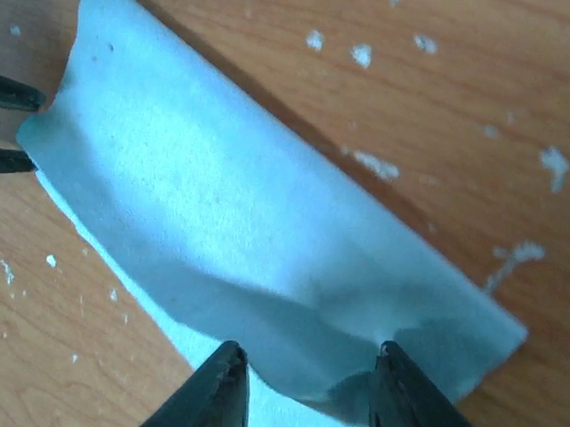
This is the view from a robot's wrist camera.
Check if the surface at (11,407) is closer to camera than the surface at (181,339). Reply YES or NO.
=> NO
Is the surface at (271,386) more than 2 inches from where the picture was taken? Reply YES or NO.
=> YES
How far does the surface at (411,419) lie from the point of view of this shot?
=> 2.6 inches
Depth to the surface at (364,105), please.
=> 3.8 inches
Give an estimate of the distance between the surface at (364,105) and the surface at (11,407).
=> 6.8 inches
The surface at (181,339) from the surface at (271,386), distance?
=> 1.2 inches
